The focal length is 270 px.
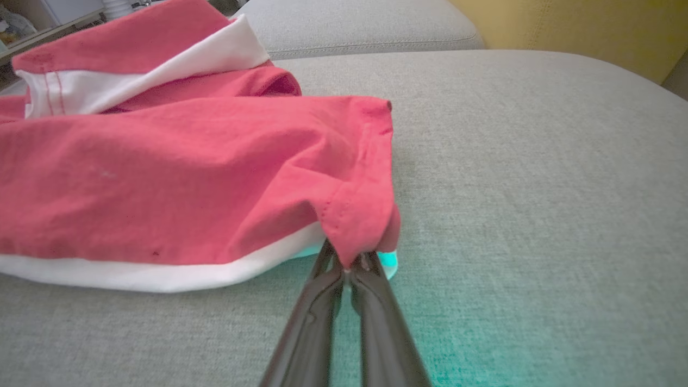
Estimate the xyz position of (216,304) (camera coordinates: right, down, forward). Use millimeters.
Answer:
(-56, 49, 113)

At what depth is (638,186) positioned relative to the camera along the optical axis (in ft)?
0.50

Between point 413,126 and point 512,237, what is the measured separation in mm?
101

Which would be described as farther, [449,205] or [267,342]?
[449,205]

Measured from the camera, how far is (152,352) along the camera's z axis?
10.1cm

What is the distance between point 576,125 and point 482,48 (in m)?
0.39

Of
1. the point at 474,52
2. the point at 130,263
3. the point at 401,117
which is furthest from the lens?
the point at 474,52

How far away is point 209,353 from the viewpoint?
3.95 inches

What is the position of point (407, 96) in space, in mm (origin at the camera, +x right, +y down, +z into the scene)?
(52, -80, 228)

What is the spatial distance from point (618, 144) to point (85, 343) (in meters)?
0.32

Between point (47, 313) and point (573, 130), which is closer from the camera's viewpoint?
point (47, 313)

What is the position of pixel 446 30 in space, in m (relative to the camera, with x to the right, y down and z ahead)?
(0.183, -0.289, 0.494)

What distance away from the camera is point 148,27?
0.552ft

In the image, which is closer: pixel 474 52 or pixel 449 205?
pixel 449 205

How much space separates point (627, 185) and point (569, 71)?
0.18 m

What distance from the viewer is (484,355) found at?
0.10 meters

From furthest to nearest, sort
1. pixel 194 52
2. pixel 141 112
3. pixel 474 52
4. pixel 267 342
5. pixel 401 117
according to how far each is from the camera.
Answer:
1. pixel 474 52
2. pixel 401 117
3. pixel 194 52
4. pixel 141 112
5. pixel 267 342

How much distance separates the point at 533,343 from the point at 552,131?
15.5 centimetres

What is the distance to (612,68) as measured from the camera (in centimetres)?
29.3

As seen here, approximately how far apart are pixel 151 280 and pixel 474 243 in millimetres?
152

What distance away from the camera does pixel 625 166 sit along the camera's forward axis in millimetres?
164

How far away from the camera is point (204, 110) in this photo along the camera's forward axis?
5.78 inches

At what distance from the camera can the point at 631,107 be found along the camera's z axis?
0.719 ft
